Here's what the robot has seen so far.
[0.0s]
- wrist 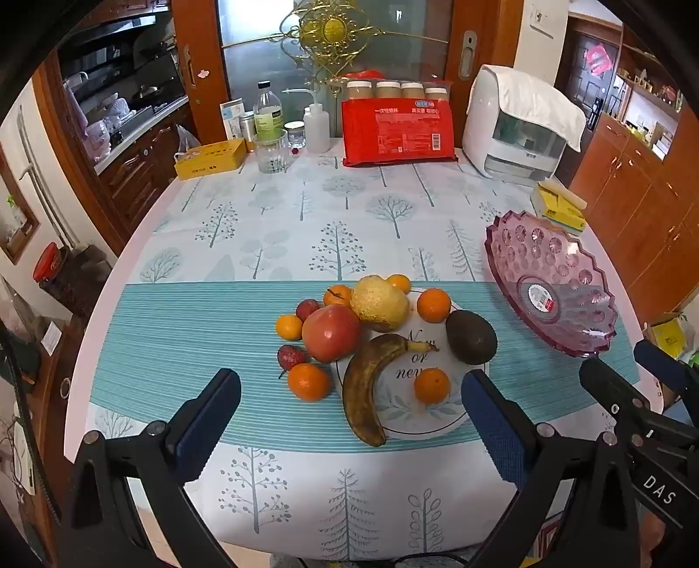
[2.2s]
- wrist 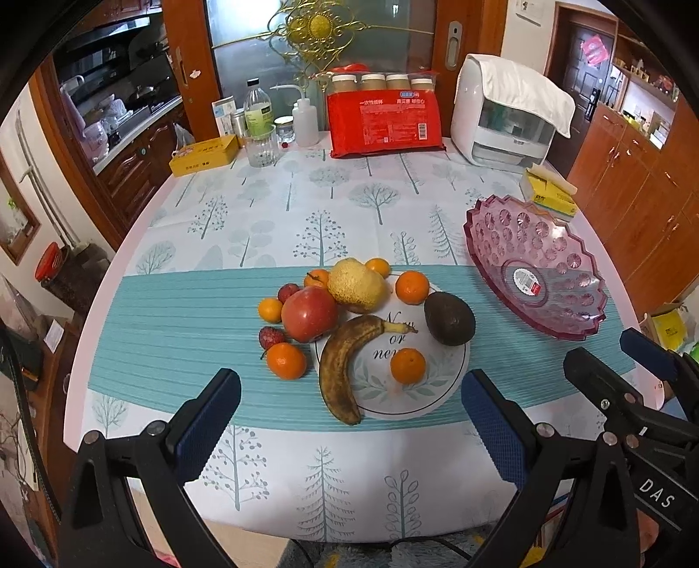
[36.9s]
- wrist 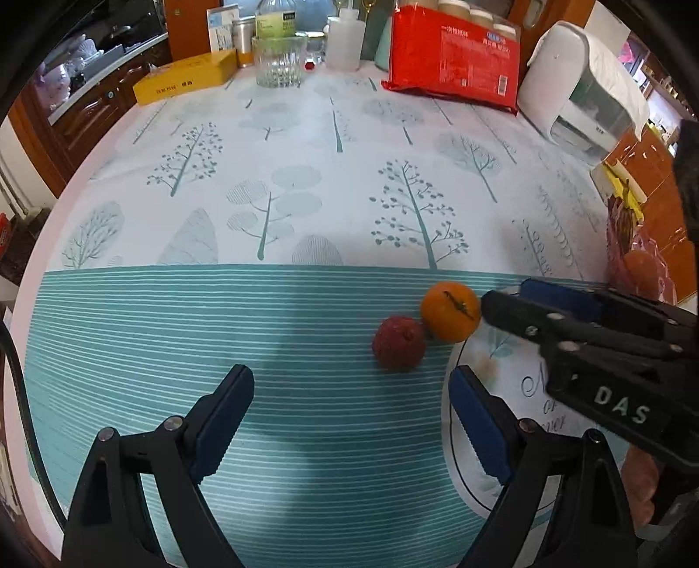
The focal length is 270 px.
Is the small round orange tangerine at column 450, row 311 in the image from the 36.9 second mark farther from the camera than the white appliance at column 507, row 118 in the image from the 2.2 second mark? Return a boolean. false
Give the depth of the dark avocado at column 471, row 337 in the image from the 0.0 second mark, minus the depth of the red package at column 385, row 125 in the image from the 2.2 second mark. -228 millimeters
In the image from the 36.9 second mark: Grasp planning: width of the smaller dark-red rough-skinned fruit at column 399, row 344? 31 millimeters
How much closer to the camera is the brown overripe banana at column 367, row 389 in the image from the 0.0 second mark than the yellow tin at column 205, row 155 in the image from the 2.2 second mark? 278 millimeters
